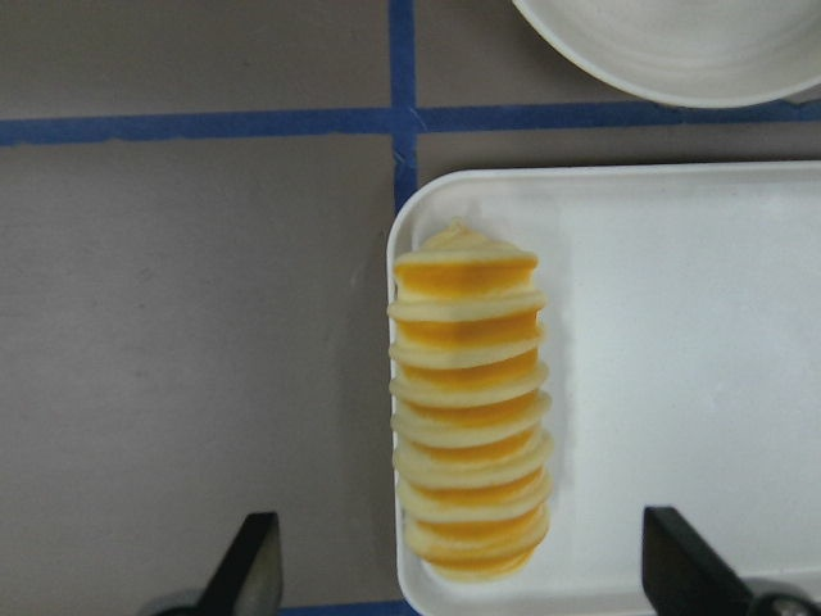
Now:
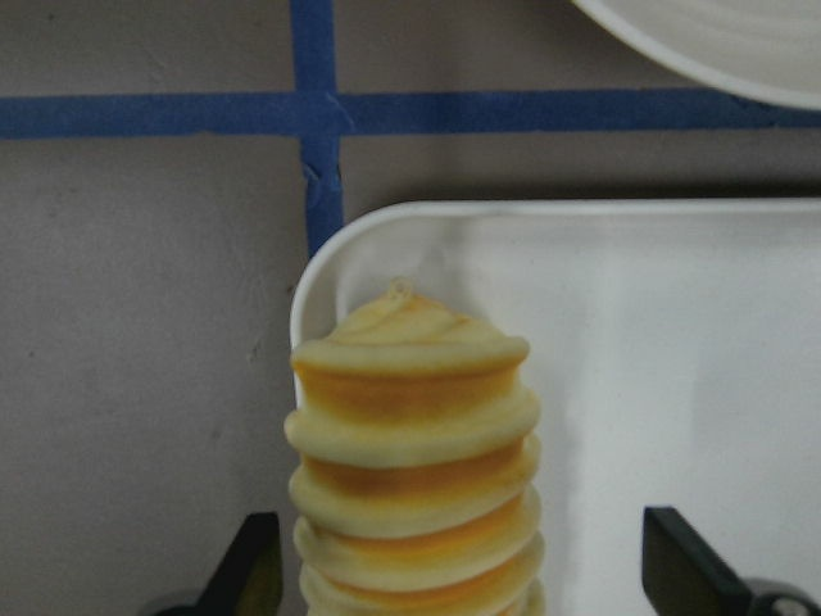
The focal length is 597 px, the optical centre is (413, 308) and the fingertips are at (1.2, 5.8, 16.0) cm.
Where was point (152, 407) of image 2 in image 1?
[286, 318]
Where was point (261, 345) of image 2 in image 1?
[360, 273]
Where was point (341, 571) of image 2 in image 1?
[426, 396]
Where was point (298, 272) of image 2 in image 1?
[389, 220]
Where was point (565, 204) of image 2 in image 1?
[557, 170]
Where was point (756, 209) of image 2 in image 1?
[673, 172]
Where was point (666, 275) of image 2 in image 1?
[621, 217]
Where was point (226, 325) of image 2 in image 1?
[339, 258]
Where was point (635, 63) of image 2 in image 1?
[595, 87]
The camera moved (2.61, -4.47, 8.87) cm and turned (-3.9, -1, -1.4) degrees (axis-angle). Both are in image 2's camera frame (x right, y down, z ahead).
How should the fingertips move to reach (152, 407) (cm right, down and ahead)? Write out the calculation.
In image 1: (286, 318)
Lens distortion: small
Without the rotation = (286, 318) rotated by (3.9, 1, 1.4) degrees = (297, 274)
Parallax in x = 297 - 152 = 145 px
Pixels from centre = 297 - 413 = -116 px
Depth = (focal length * move right - pixels from centre * move ahead) / parallax = (597 * 2.61 - (-116) * 8.87) / 145 = (1558.17 - (-1028.92)) / 145 = 2587.09 / 145 = 17.8 cm
Right of the camera = (x - centre x) * depth / focal length = (152 - 413) * 17.8 / 597 = -7.8 cm
Down from the camera = (y - centre y) * depth / focal length = (407 - 308) * 17.8 / 597 = 3.0 cm
Offset = (right, down, depth) - fingertips = (-7.8, 3.0, 17.8) - (1.2, 5.8, 16.0) = (-9.0, -2.8, 1.8) cm
Between the fingers? no
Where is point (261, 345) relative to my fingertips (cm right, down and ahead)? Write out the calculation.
In image 1: (360, 273)
Lens distortion: small
Without the rotation = (360, 273) rotated by (3.9, 1, 1.4) degrees = (372, 231)
Parallax in y = 231 - 345 = -114 px
Pixels from centre = 231 - 308 = -77 px
Depth = (focal length * move down - pixels from centre * move ahead) / parallax = (597 * (-4.47) - (-77) * 8.87) / (-114) = (-2668.59 - (-682.99)) / (-114) = -1985.6 / (-114) = 17.4 cm
Right of the camera = (x - centre x) * depth / focal length = (261 - 413) * 17.4 / 597 = -4.4 cm
Down from the camera = (y - centre y) * depth / focal length = (345 - 308) * 17.4 / 597 = 1.1 cm
Offset = (right, down, depth) - fingertips = (-4.4, 1.1, 17.4) - (1.2, 5.8, 16.0) = (-5.6, -4.7, 1.4) cm
Between the fingers? no
